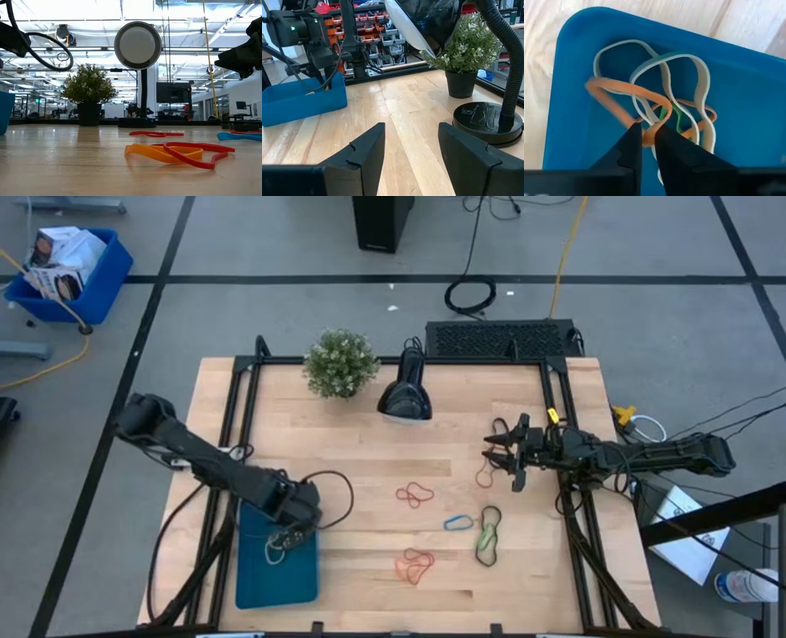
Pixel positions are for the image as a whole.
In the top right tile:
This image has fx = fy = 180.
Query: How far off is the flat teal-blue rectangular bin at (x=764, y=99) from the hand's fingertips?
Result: I estimate 11.2 cm.
